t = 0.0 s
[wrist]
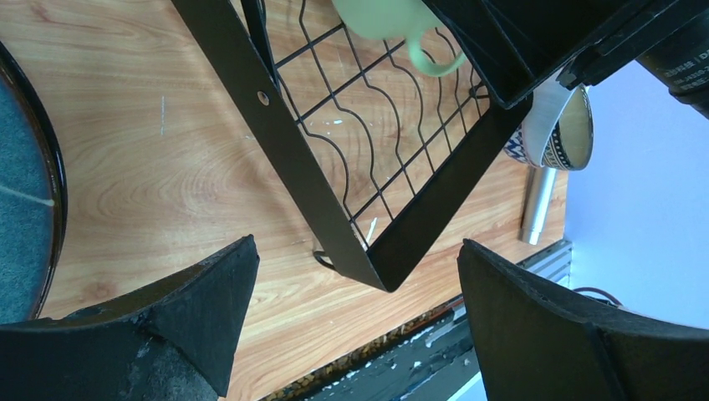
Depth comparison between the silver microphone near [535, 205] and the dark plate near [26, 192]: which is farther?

the silver microphone

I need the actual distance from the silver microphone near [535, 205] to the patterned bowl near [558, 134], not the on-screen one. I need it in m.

0.195 meters

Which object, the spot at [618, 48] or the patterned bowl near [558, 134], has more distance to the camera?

the patterned bowl near [558, 134]

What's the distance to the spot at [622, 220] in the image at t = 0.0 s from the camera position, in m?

0.708 meters

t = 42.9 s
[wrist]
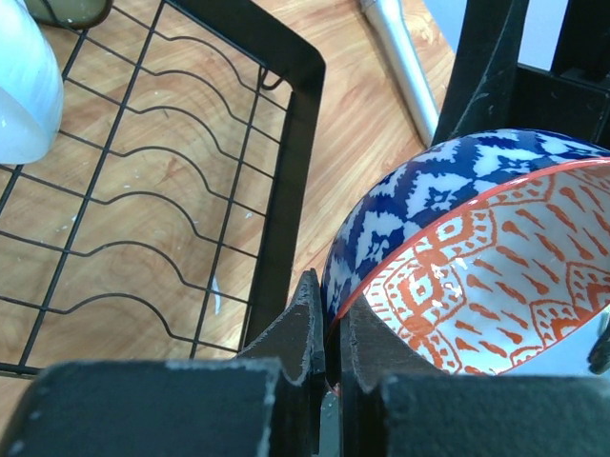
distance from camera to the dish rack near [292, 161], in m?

0.349 meters

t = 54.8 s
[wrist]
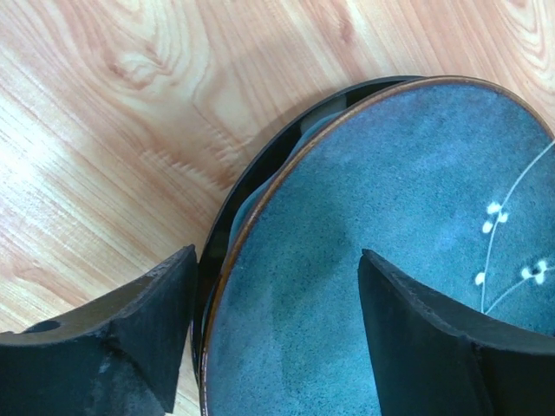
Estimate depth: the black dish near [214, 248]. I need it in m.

0.176 meters

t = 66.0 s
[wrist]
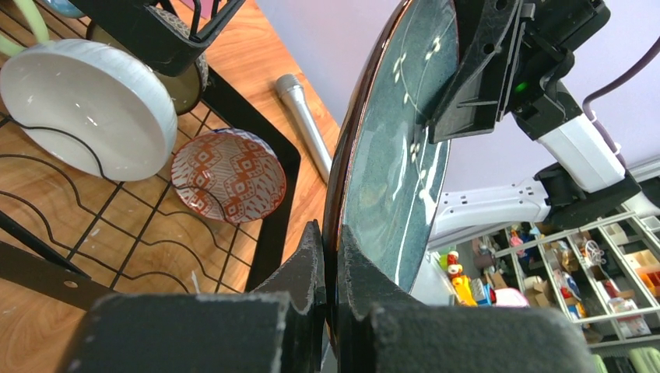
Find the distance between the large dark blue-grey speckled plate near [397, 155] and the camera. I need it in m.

0.185 meters

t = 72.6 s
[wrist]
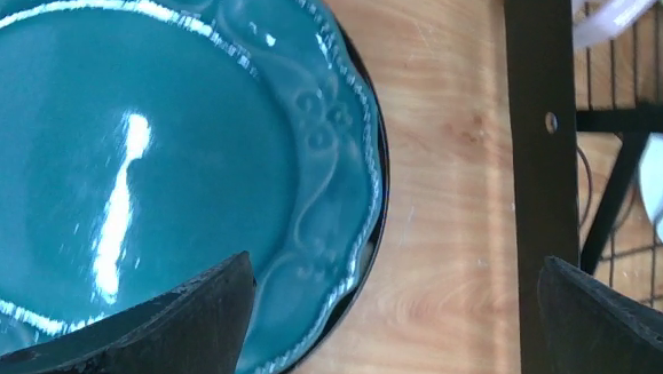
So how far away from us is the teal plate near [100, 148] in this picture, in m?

0.206 meters

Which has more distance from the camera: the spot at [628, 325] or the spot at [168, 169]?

the spot at [168, 169]

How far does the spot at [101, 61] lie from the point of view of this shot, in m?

0.203 meters

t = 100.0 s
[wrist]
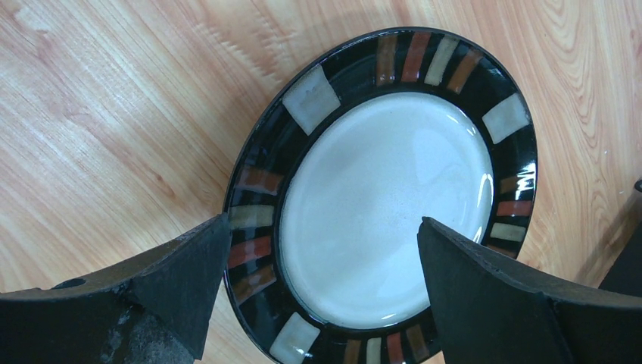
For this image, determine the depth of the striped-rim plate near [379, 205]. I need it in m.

0.209 meters

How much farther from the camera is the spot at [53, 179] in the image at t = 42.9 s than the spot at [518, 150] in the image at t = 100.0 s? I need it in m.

0.052 meters

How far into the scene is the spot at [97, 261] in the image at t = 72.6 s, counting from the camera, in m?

0.209 meters

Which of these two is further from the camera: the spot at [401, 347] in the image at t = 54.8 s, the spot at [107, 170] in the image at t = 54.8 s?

the spot at [107, 170] in the image at t = 54.8 s

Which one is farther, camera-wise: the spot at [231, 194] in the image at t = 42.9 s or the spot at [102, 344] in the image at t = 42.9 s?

the spot at [231, 194] in the image at t = 42.9 s

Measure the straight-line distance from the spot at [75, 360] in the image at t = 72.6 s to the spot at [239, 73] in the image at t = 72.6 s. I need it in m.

0.156 meters

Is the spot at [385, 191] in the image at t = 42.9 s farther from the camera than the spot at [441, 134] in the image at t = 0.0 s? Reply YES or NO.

NO

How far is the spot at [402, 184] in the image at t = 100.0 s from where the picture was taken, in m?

0.211 meters

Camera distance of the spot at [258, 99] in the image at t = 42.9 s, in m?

0.379 meters

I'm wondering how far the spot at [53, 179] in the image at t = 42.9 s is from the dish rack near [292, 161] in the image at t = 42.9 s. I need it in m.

0.169 meters

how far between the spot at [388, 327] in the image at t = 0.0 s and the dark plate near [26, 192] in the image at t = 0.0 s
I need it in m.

0.316 meters

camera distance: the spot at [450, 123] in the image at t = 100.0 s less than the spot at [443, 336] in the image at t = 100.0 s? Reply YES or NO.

NO

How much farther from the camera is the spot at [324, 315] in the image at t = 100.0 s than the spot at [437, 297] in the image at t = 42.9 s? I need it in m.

0.038 meters

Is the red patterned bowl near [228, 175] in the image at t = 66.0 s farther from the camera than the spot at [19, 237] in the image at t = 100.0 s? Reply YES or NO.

YES

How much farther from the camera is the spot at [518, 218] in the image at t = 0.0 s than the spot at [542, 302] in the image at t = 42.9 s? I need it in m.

0.406 meters

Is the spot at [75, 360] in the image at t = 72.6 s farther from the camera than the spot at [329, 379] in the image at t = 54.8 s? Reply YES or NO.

NO

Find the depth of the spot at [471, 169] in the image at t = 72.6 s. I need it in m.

0.279 meters

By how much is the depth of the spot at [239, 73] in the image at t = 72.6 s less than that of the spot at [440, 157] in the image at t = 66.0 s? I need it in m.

0.036 meters

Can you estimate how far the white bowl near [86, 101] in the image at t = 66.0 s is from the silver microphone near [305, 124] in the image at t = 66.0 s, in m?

0.387 meters

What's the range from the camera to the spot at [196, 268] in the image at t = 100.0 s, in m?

0.108 meters

